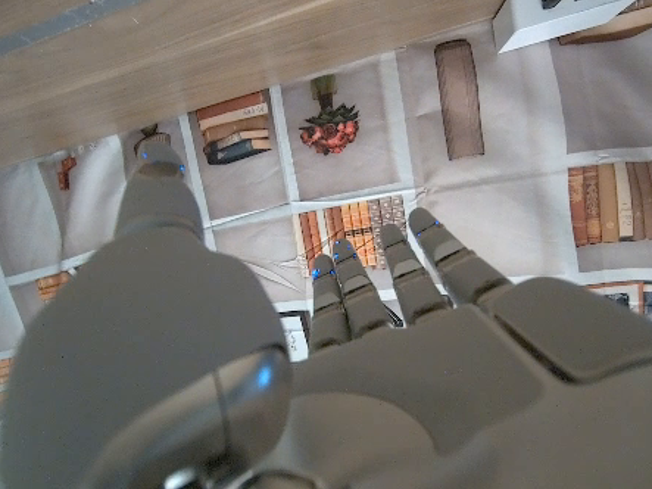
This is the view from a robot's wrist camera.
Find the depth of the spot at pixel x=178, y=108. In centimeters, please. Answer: approx. 54.5 centimeters
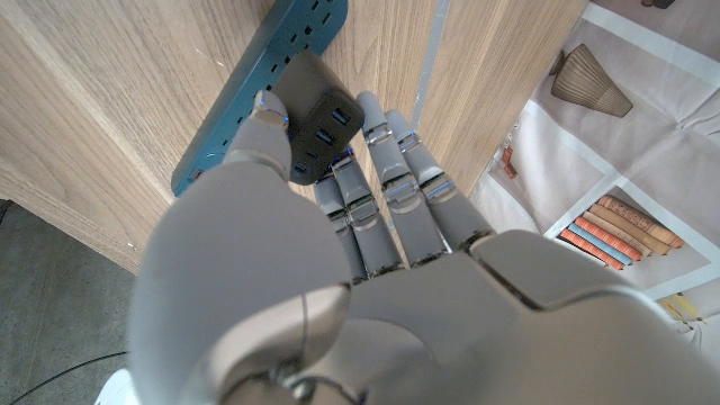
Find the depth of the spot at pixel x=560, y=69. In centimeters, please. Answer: approx. 42.6 centimeters
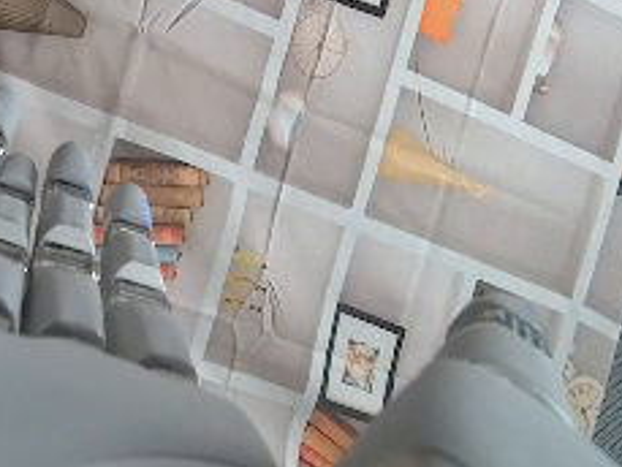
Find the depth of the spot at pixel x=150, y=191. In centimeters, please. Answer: approx. 60.8 centimeters
